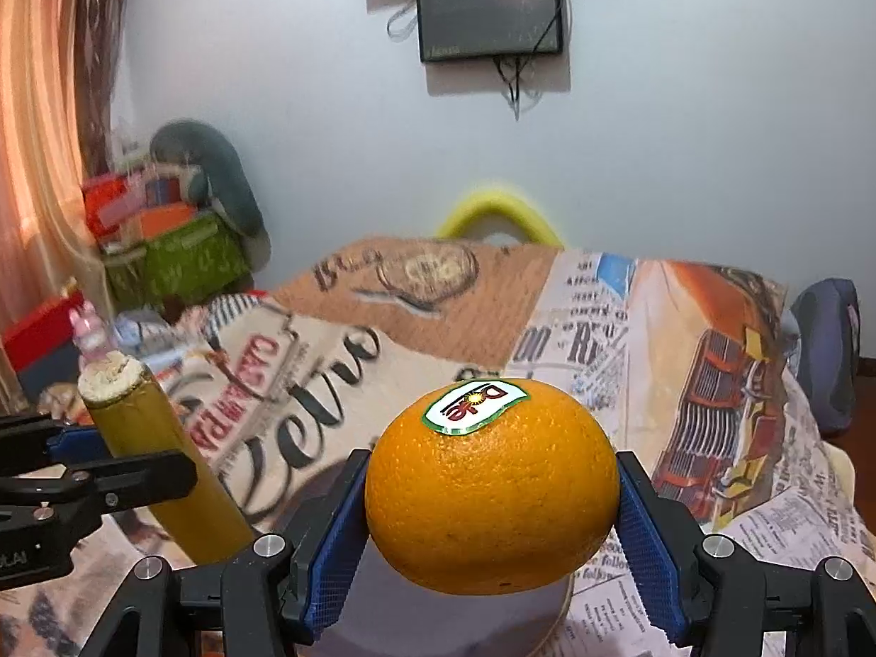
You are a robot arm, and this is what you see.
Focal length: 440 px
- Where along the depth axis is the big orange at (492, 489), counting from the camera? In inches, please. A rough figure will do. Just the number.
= 3
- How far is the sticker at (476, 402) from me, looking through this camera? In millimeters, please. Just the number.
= 91
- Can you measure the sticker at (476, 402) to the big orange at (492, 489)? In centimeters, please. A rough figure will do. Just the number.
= 2
